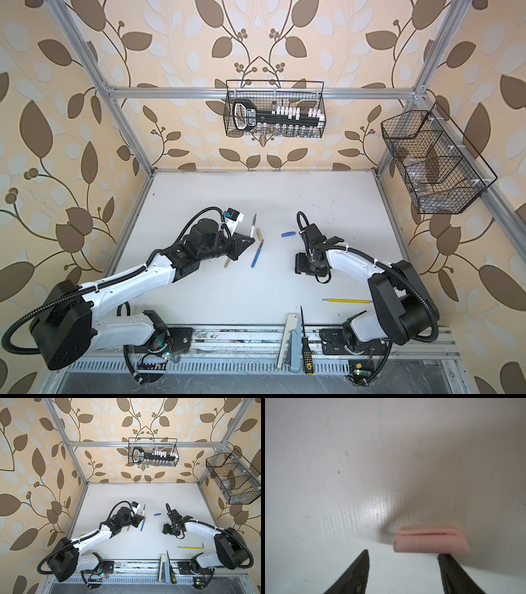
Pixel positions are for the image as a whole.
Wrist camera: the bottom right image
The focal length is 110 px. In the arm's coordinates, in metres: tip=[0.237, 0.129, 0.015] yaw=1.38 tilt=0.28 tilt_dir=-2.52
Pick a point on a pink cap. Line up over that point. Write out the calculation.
Pink cap: pixel (430, 541)
Where the gripper would land: (405, 547)
Error right in the picture ≈ 0.021 m
Error up in the picture ≈ 0.016 m
Picture right, in the arm's axes = (cos(yaw), sin(yaw)) = (cos(1.38), sin(1.38)) = (0.190, 0.982)
Picture up, in the arm's axes = (-sin(yaw), cos(yaw)) = (-0.982, 0.190)
Move = error right · picture right + error up · picture up = 0.021 · (0.190, 0.982) + 0.016 · (-0.982, 0.190) = (-0.012, 0.024) m
New position = tip + move = (0.237, 0.129) + (-0.012, 0.024) = (0.225, 0.153) m
Length of the move = √((-0.012)² + 0.024²) = 0.027 m
Already lined up (within 0.02 m)? 0.027 ≥ 0.02, so no
